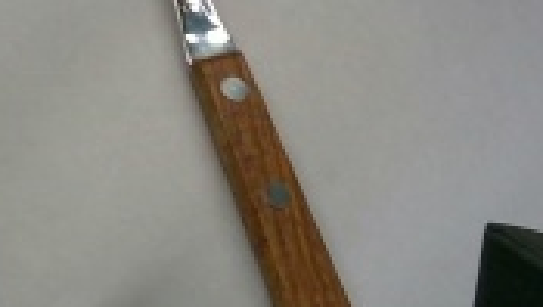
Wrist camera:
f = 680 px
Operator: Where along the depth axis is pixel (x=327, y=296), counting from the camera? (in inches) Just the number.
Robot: 5.6
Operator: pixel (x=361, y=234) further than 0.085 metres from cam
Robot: Yep
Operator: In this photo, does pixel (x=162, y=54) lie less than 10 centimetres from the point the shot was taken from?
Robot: Nope
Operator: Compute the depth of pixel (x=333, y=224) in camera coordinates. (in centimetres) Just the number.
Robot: 16.1
